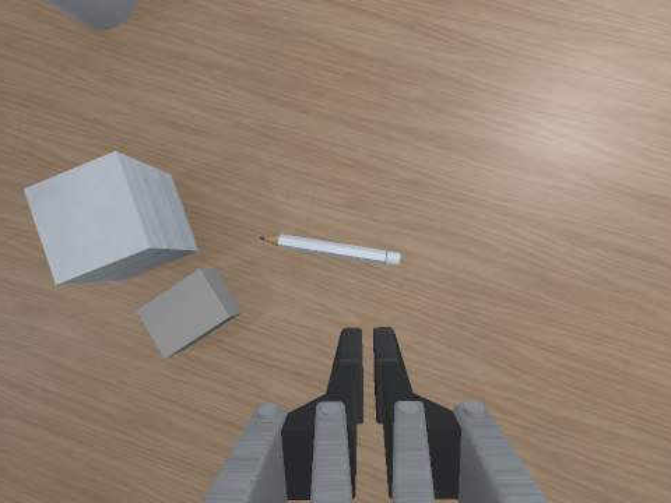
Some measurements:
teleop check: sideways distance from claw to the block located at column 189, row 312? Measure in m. Left: 0.111 meters
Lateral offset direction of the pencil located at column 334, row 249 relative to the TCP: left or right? Left
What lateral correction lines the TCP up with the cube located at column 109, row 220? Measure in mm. Left: 142 millimeters
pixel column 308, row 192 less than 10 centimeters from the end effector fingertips Nope
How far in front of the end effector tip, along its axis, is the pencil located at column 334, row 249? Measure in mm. 119 millimeters
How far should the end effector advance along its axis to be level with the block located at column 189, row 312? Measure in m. 0.096 meters
